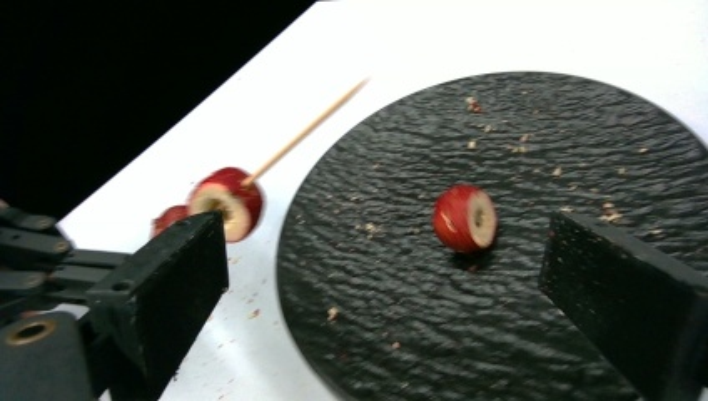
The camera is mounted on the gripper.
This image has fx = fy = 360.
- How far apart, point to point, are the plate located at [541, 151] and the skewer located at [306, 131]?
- ~198 millimeters.
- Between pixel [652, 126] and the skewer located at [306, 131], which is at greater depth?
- The skewer located at [306, 131].
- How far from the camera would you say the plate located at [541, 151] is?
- ~192 millimeters.
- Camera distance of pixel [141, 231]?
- ~348 millimeters.
